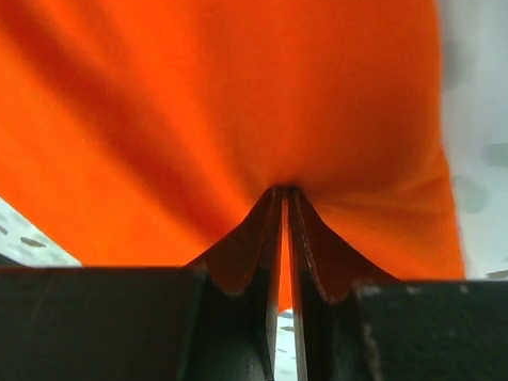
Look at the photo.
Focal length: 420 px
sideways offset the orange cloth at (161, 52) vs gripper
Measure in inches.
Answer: 1.4 inches left
